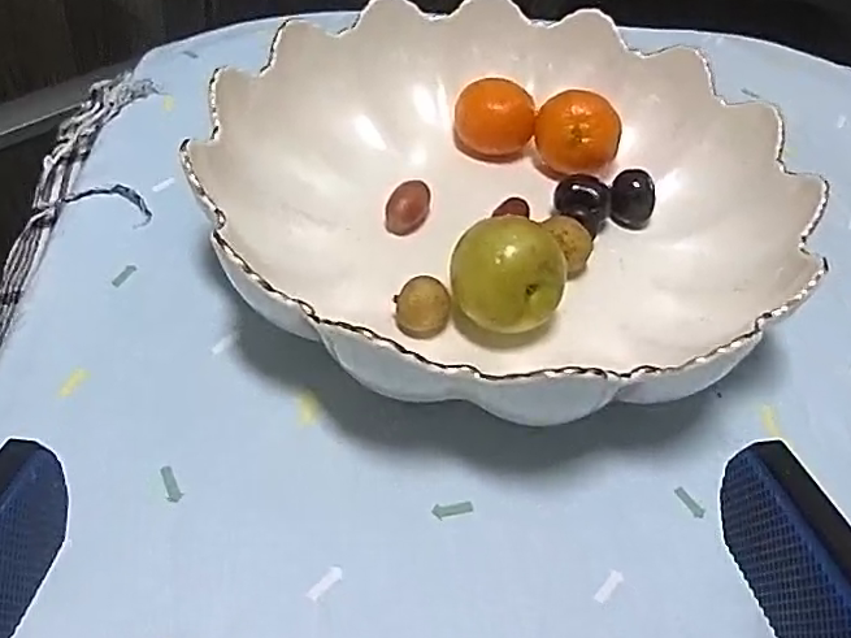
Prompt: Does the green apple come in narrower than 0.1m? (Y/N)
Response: Y.

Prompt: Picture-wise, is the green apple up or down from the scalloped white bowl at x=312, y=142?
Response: Down.

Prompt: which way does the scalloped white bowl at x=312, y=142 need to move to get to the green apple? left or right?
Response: Right.

